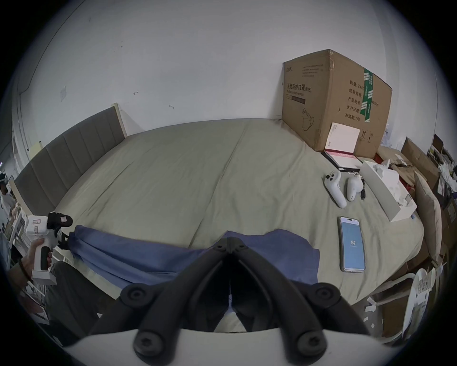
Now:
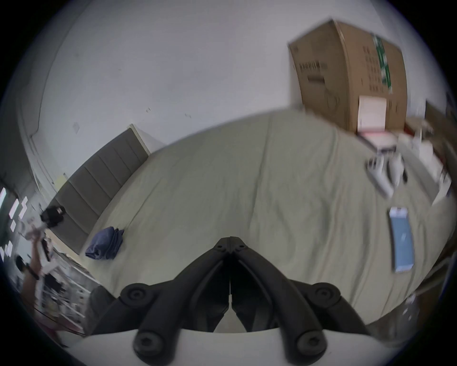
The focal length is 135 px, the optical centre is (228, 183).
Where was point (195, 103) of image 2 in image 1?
[181, 96]
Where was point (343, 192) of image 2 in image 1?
[295, 195]
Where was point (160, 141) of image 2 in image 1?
[139, 126]
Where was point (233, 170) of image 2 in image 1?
[200, 163]
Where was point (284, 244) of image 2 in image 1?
[233, 229]
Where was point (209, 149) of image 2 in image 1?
[184, 142]
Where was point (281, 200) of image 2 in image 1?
[238, 193]
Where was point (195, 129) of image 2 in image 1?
[174, 121]
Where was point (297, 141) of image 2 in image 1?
[264, 148]
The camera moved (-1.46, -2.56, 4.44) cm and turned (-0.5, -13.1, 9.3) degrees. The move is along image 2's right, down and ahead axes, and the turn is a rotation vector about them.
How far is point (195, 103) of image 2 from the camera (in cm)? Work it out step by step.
Match in image 1: (181, 96)
Lens distortion: too large to triangulate
Estimated depth ~ 94.2 cm
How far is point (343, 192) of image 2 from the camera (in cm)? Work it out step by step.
Match in image 1: (295, 195)
Lens distortion: too large to triangulate
Estimated depth ~ 24.2 cm
